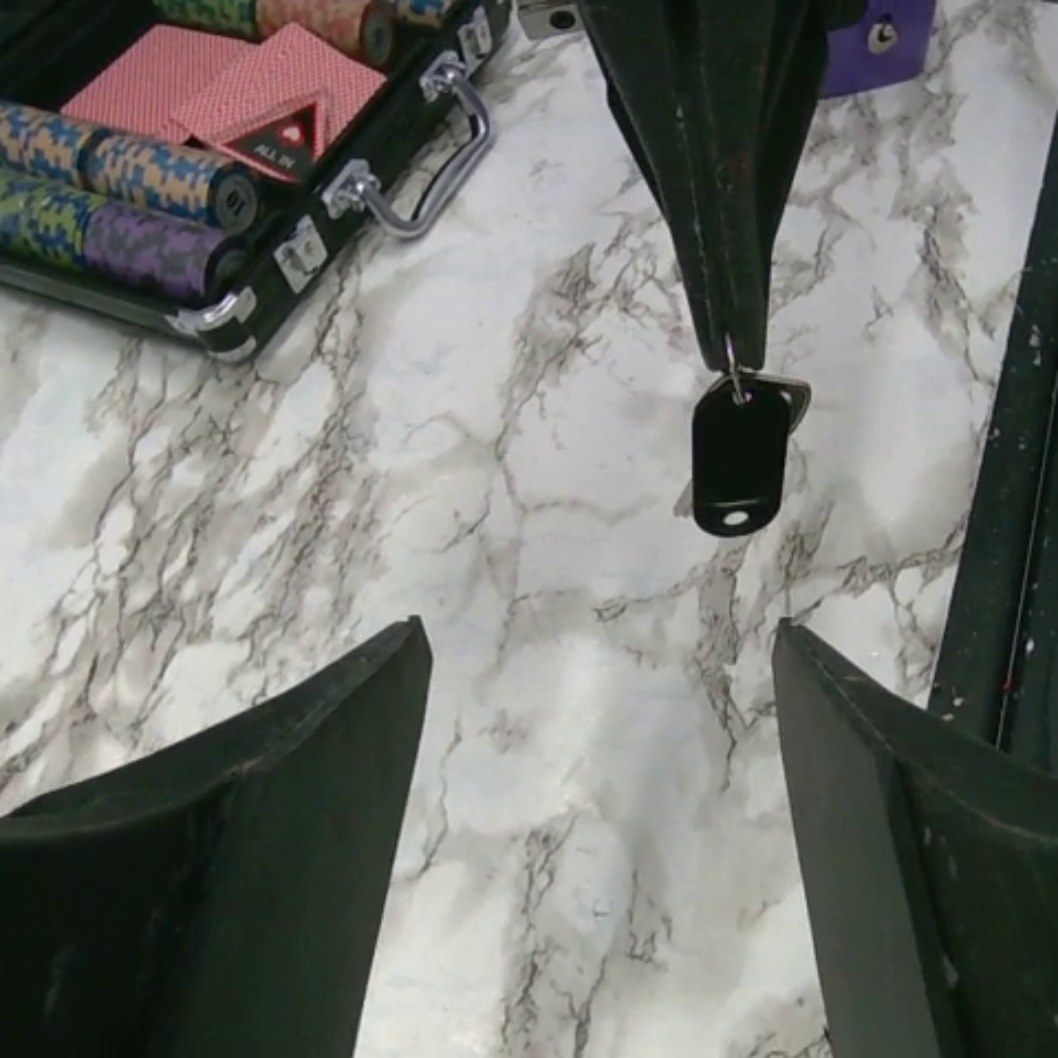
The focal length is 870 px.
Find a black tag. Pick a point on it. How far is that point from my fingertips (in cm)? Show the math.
Where the fingertips would meet: pixel (599, 648), depth: about 14.9 cm
Black tag: pixel (741, 439), depth: about 19.4 cm
Ahead = object depth - fingertip depth = 19.4 - 14.9 = 4.5 cm
Right of the fingertips: about 3.0 cm
Down from the fingertips: about -4.1 cm
Straight-line distance = sqrt(ahead^2 + right^2 + down^2) = sqrt(4.5^2 + 3.0^2 + (-4.1)^2) = 6.8 cm
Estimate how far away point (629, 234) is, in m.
0.439
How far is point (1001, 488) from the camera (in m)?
0.362
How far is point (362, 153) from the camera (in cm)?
42.2
